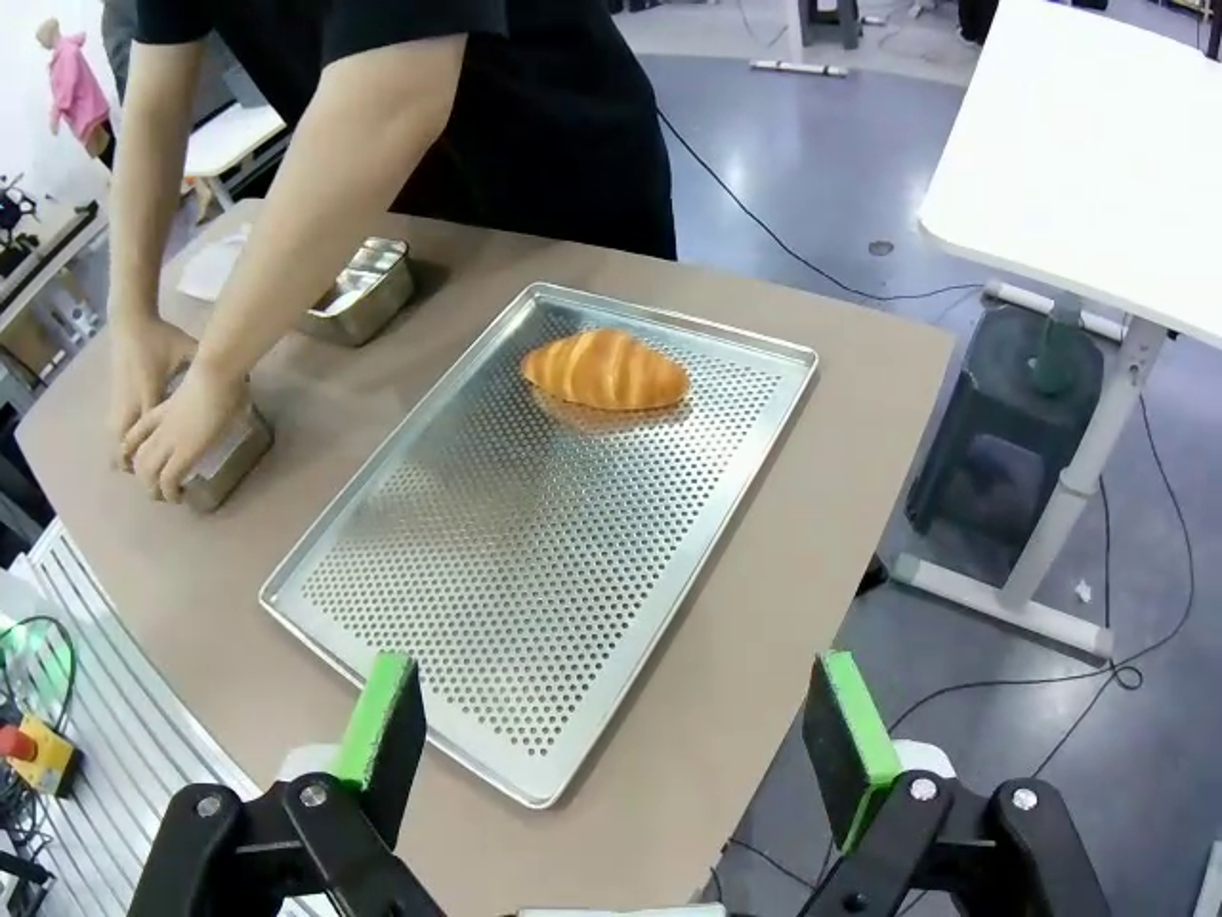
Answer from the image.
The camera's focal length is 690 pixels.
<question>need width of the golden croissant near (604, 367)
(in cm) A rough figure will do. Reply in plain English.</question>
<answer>The golden croissant near (604, 367) is approximately 6 centimeters in width.</answer>
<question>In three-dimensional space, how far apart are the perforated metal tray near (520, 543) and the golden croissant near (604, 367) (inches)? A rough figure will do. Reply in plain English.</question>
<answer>Measured point to point, the perforated metal tray near (520, 543) and the golden croissant near (604, 367) are 6 inches apart.</answer>
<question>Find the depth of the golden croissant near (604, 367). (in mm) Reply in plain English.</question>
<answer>The golden croissant near (604, 367) appears at a camera distance of 537 millimeters.</answer>
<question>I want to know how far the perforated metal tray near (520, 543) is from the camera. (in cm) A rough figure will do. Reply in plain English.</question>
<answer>From the viewpoint of this photo, the perforated metal tray near (520, 543) is 51 centimeters away.</answer>
